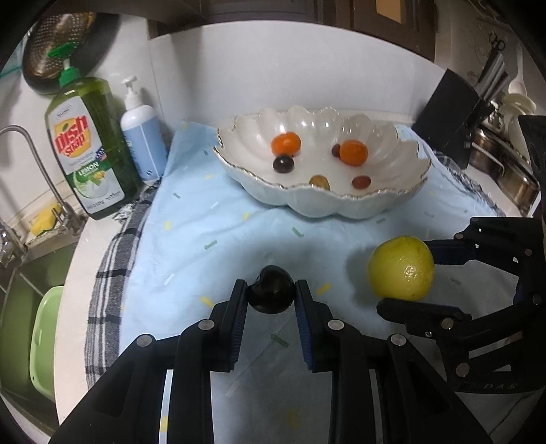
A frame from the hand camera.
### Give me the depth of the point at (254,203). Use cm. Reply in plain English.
The z-distance from the camera to the point at (254,203) is 24.9 centimetres.

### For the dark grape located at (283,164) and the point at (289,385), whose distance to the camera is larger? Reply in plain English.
Checking the dark grape located at (283,164) against the point at (289,385), the farther from the camera turns out to be the dark grape located at (283,164).

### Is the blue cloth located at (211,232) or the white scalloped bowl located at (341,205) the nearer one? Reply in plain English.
Of the blue cloth located at (211,232) and the white scalloped bowl located at (341,205), the camera is closer to the white scalloped bowl.

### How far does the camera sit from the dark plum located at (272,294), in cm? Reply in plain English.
The dark plum located at (272,294) appears at a camera distance of 11.0 centimetres.

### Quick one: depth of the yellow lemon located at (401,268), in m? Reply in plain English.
The yellow lemon located at (401,268) sits 0.103 metres from the camera.

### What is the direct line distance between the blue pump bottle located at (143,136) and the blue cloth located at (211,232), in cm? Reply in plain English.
Straight-line distance, the blue pump bottle located at (143,136) to the blue cloth located at (211,232): 18.6 centimetres.

